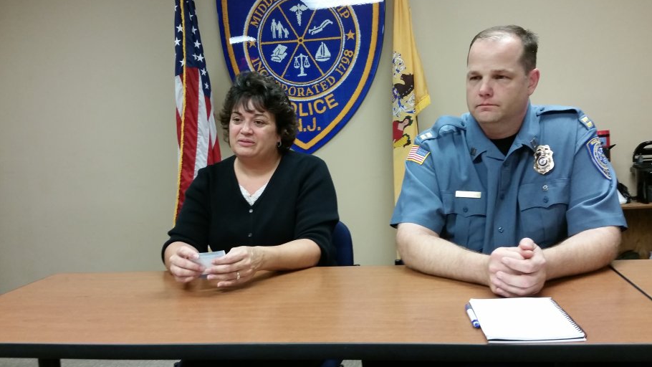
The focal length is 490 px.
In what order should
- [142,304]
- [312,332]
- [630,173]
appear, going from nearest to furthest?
[312,332] < [142,304] < [630,173]

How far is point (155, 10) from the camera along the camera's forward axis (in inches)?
127

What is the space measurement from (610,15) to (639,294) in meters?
2.30

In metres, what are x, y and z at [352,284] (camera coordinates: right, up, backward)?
(0.07, -0.27, -1.29)

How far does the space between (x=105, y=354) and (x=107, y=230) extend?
8.92 feet

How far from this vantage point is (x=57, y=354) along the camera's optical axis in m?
0.99

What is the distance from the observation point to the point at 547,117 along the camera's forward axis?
159 cm

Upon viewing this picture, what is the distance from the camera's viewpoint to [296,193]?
5.60ft

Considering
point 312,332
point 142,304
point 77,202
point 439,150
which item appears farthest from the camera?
point 77,202

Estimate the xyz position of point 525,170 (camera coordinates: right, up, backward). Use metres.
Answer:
(0.62, 0.04, -1.52)

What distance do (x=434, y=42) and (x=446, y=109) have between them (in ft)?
1.35

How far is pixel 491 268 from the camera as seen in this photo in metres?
1.16

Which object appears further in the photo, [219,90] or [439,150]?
[219,90]

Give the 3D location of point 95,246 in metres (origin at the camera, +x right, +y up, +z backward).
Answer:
(-1.66, -0.45, -3.49)

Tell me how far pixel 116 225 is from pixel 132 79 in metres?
1.03

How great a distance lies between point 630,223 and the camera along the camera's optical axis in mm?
2858

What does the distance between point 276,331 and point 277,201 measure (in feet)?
2.44

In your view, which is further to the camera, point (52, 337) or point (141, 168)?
point (141, 168)

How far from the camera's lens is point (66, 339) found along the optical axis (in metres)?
1.01

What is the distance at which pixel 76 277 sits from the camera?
1554mm

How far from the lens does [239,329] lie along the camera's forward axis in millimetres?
1011

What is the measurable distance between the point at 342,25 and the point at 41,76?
2.14 metres
